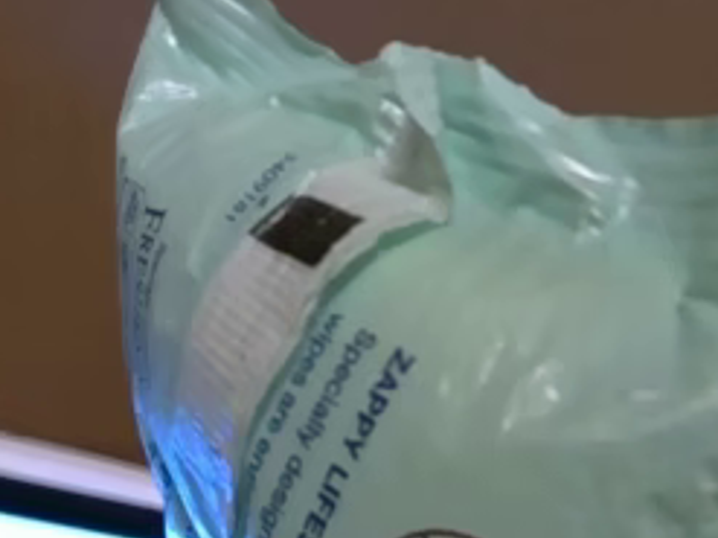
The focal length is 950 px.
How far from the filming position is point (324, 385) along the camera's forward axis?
0.07 metres

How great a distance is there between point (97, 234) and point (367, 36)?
0.07m

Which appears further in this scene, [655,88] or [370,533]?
[655,88]

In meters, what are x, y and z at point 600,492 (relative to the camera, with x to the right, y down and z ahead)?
(0.016, 0.015, 0.060)

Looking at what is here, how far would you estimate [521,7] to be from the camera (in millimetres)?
180

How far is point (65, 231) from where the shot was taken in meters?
0.20

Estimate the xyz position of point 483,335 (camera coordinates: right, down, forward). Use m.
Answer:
(0.009, 0.005, 0.065)

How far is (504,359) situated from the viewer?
6.4 cm

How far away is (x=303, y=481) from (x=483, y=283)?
0.02m

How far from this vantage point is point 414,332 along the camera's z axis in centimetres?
6.6

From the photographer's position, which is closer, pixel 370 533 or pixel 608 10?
pixel 370 533

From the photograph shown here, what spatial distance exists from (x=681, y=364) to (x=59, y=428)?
0.674 ft

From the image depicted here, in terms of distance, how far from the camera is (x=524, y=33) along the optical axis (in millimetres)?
184

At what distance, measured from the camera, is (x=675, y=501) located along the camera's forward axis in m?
0.06

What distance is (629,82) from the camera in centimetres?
19.3

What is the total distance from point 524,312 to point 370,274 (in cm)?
1.2

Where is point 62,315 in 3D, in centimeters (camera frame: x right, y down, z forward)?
(-6.8, 1.1, 21.8)

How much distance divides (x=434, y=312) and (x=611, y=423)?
0.01 m

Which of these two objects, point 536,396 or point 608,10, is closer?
point 536,396

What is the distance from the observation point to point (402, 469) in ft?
0.21
